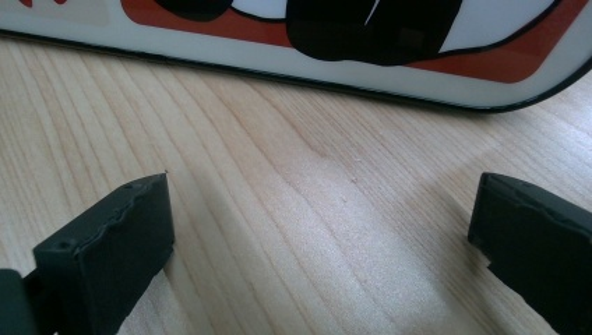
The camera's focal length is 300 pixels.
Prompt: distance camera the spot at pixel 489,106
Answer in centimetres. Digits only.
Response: 10.7

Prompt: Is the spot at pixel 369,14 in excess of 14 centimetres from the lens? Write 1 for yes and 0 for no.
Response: 0

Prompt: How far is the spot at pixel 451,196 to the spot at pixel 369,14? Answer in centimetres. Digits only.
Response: 6.4

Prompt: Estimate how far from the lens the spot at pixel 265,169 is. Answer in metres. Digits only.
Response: 0.106

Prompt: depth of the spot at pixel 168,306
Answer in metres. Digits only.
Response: 0.087

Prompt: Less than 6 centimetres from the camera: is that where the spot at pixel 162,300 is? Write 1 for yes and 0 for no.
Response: 0

